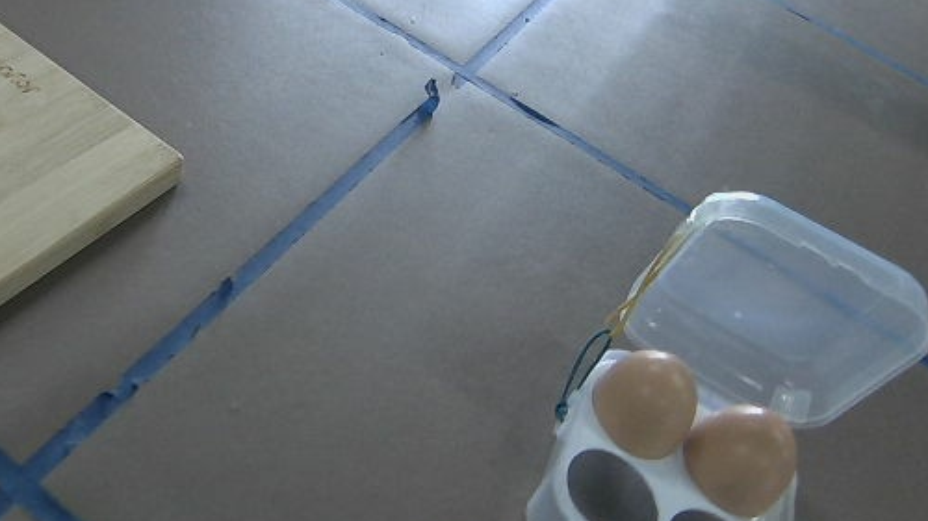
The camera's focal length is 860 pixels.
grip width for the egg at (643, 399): 46 mm
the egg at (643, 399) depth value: 367 mm
